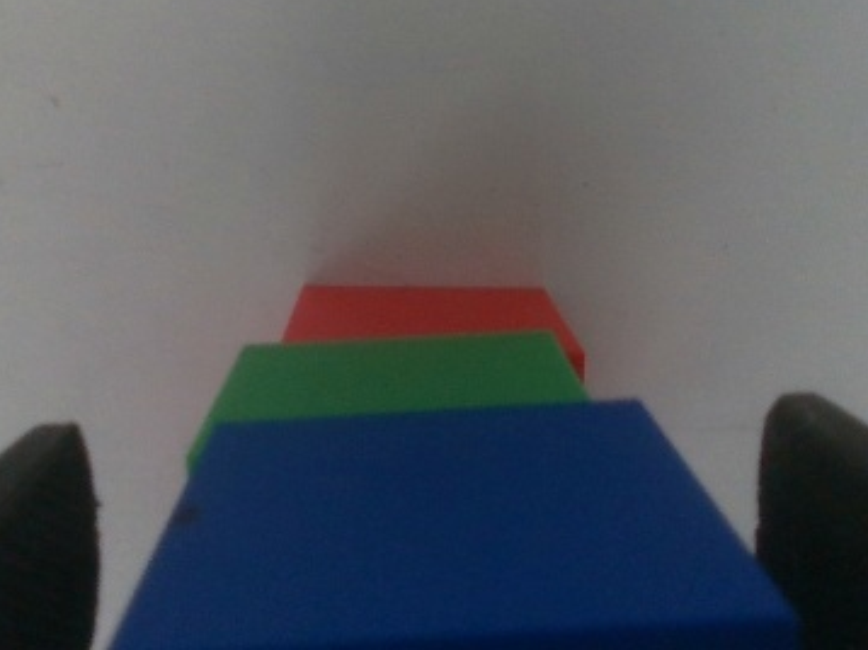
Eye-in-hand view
Q1. Looking at the gripper, is the green cube off to its left or its right?
A1. Left.

Q2. How far must the end effector move forward until its tips are level with the green cube? Measure in mm.
A2. 44 mm.

